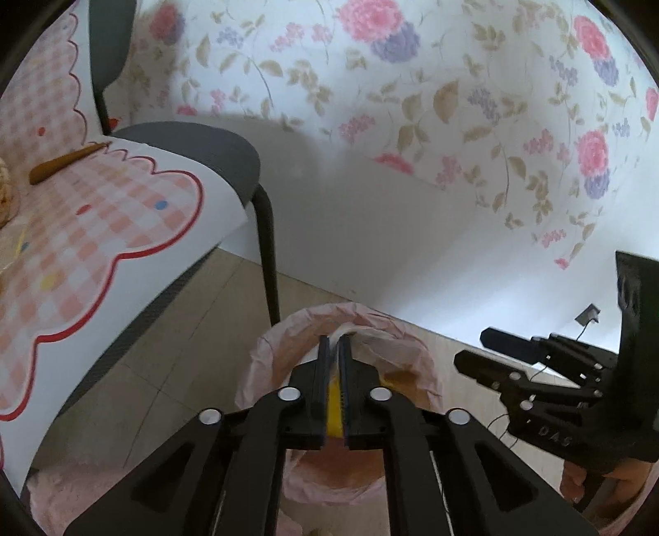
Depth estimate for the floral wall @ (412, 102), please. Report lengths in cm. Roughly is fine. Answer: 34 centimeters
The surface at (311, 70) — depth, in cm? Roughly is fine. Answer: 34 centimeters
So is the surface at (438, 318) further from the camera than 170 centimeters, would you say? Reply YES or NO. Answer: NO
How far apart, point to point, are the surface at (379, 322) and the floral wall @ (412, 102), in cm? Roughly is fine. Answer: 37 centimeters
